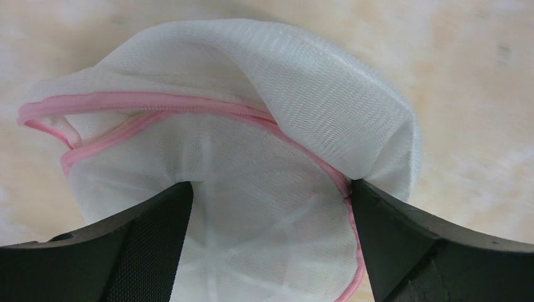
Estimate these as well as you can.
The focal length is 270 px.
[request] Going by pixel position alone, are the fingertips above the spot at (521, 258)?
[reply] Yes.
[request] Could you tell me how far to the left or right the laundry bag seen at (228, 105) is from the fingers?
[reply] Left by 2.1 centimetres.
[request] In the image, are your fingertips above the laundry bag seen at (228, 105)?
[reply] No.
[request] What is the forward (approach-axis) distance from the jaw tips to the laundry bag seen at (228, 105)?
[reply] Approximately 2.1 centimetres.
